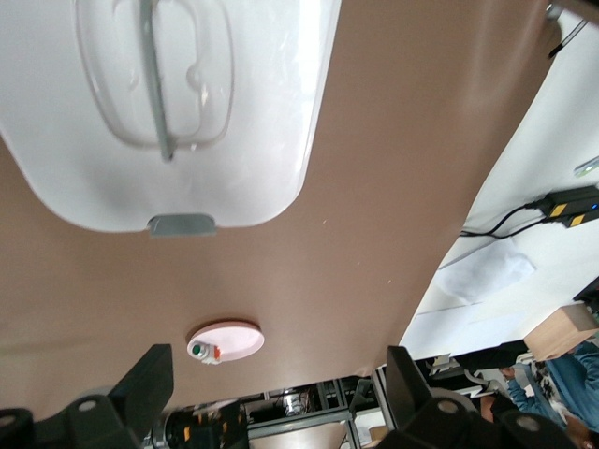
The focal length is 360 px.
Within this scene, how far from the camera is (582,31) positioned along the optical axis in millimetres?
457

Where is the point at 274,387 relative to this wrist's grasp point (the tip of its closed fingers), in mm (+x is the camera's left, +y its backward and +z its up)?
(84, -1059, -477)

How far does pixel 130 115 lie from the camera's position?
268 mm

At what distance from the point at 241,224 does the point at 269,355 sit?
2.440ft

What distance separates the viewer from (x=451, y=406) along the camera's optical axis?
0.10 m

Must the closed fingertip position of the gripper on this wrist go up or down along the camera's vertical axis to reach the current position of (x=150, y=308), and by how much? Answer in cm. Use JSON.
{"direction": "down", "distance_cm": 9.8}

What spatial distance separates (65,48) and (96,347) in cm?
75.6

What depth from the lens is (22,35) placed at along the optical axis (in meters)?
0.22

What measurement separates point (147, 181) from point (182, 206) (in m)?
0.04

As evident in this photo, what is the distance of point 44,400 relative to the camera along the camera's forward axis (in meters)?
0.95

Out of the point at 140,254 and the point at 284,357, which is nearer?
the point at 140,254

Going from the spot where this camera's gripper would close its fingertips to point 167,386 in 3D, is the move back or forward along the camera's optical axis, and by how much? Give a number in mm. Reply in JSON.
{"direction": "back", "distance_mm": 19}

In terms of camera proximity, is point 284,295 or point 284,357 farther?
point 284,357

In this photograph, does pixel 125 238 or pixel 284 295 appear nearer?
pixel 125 238

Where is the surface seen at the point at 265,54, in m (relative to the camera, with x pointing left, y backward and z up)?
(0.026, -0.255, 0.123)

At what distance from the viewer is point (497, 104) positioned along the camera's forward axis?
510mm

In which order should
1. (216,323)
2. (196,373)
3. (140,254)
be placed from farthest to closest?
(196,373), (216,323), (140,254)

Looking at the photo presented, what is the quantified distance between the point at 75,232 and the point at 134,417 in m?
0.51

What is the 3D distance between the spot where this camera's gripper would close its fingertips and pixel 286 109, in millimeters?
200

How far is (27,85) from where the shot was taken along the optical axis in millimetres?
238

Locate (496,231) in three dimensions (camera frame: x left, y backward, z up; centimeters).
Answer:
(-41.9, -77.9, -0.6)

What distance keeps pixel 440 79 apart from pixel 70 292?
0.69 metres

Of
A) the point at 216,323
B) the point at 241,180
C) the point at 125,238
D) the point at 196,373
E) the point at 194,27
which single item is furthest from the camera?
the point at 196,373

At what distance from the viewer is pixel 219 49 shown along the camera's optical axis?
24.7 centimetres

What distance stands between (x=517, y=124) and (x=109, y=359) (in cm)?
96.6

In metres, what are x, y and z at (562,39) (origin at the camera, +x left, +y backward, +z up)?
(-0.324, -0.448, 0.235)

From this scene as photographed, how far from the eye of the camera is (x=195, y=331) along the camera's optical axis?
83.6cm
